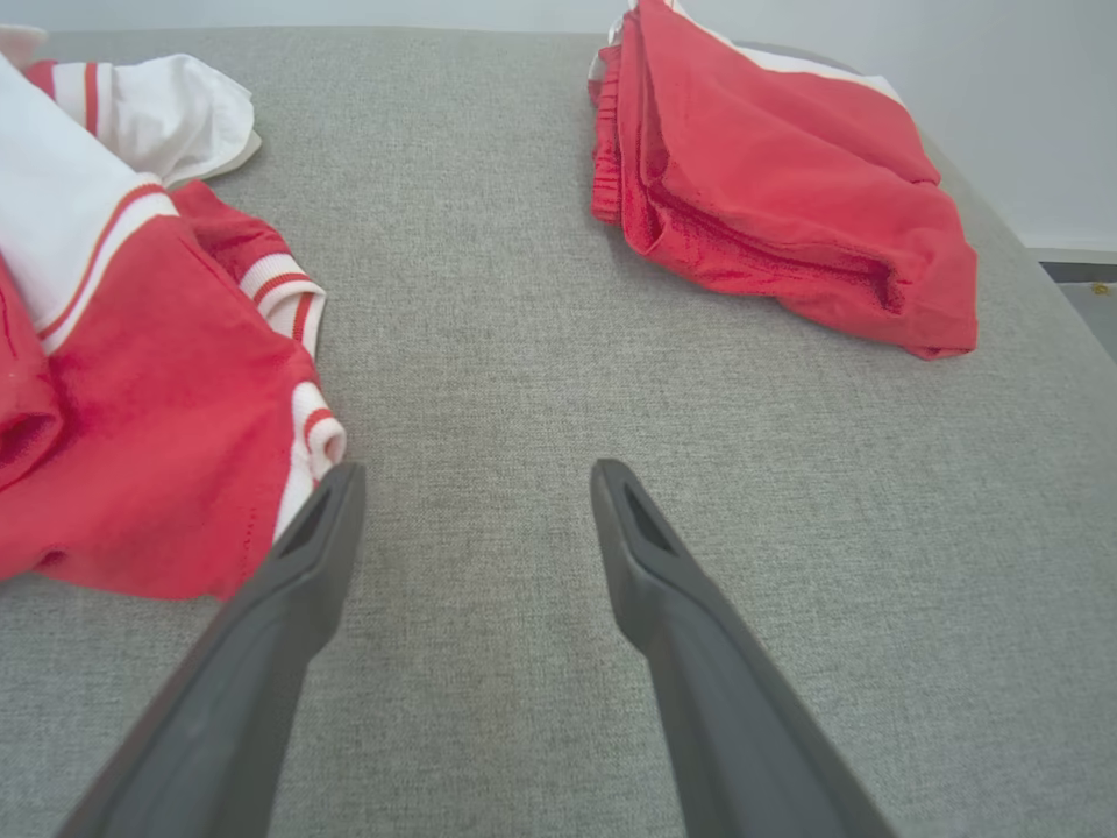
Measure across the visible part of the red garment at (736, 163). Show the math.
Physical span ~ 15.2 cm
Edge pixels: (599, 111), (974, 254)
Span in the image = sqrt((974 - 599)**2 + (254 - 111)**2) = 401 px
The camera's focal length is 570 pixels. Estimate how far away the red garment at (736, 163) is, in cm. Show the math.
Distance from the camera = focal length * physical span / span in the image = 570 * 15.2 / 401 = 21.6 cm
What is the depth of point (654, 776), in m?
0.144
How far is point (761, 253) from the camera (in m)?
0.205
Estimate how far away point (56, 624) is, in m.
0.148
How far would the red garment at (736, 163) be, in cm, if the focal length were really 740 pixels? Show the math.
Distance from the camera = focal length * physical span / span in the image = 740 * 15.2 / 401 = 28.0 cm
